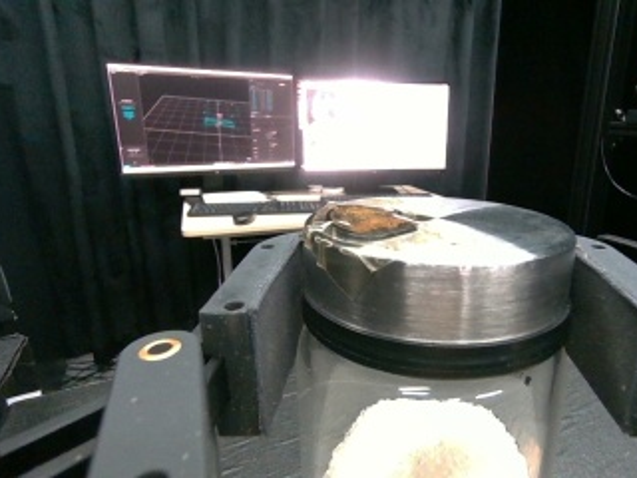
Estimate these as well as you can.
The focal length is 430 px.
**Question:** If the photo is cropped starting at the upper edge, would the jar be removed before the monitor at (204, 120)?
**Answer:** No.

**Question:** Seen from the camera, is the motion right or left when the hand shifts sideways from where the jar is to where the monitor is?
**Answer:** Left.

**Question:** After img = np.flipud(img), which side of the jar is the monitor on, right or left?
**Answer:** Left.

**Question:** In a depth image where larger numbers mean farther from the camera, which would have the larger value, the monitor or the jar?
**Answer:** The monitor.

